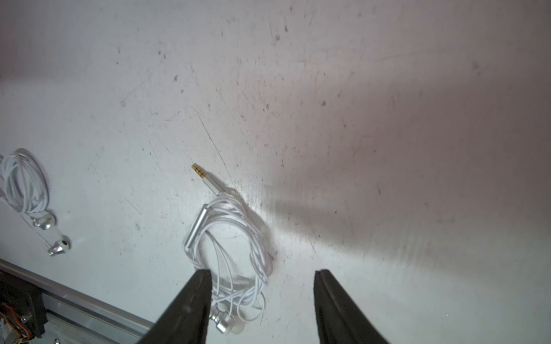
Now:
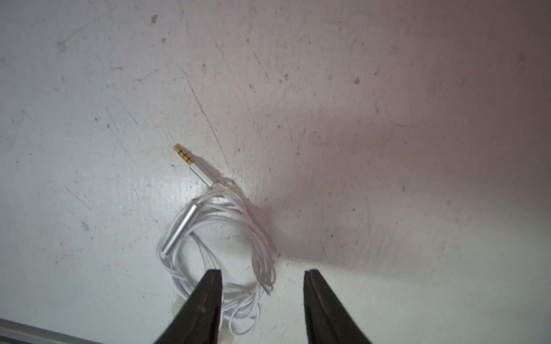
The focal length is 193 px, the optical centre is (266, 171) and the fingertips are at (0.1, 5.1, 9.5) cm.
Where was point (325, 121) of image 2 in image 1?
[302, 138]
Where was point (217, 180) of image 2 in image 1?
[223, 189]
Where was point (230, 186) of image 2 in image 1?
[234, 194]
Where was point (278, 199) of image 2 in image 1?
[271, 204]
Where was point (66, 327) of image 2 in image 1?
[126, 305]
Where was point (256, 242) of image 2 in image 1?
[253, 240]
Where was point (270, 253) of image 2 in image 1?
[267, 250]
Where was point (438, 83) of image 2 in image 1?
[396, 97]
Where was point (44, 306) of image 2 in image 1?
[112, 288]
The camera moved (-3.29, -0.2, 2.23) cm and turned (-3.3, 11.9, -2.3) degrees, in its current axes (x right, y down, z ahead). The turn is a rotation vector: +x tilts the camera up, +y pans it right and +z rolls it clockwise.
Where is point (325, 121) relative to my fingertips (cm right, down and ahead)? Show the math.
Same point in image 1: (302, 138)
Lens distortion: small
Corrected for the turn = (302, 138) rotated by (3.3, -11.9, 2.3) degrees = (263, 128)
Disparity in x = 263 - 325 = -62 px
Pixels from centre = 263 - 266 = -3 px
Depth = (focal length × move right - pixels from centre × move ahead) / disparity = (193 × (-3.29) - (-3) × 2.23) / (-62) = (-634.97 - (-6.69)) / (-62) = -628.28 / (-62) = 10.1 cm
Right of the camera ≈ 3.1 cm
Down from the camera ≈ -2.4 cm
Offset = (right, down, depth) - fingertips = (3.1, -2.4, 10.1) - (0.1, 5.1, 9.5) = (3.0, -7.5, 0.6) cm
Between the fingers? no
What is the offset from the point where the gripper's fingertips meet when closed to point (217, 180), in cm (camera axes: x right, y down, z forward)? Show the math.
Same point in image 1: (223, 189)
Lens distortion: small
Corrected for the turn = (223, 189) rotated by (3.3, -11.9, 2.3) degrees = (178, 176)
Disparity in x = 178 - 217 = -39 px
Pixels from centre = 178 - 266 = -88 px
Depth = (focal length × move right - pixels from centre × move ahead) / disparity = (193 × (-3.29) - (-88) × 2.23) / (-39) = (-634.97 - (-196.24)) / (-39) = -438.73 / (-39) = 11.2 cm
Right of the camera = (x - centre x) × depth / focal length = (217 - 266) × 11.2 / 193 = -2.8 cm
Down from the camera = (y - centre y) × depth / focal length = (180 - 171) × 11.2 / 193 = 0.5 cm
Offset = (right, down, depth) - fingertips = (-2.8, 0.5, 11.2) - (0.1, 5.1, 9.5) = (-2.9, -4.6, 1.7) cm
Between the fingers? no
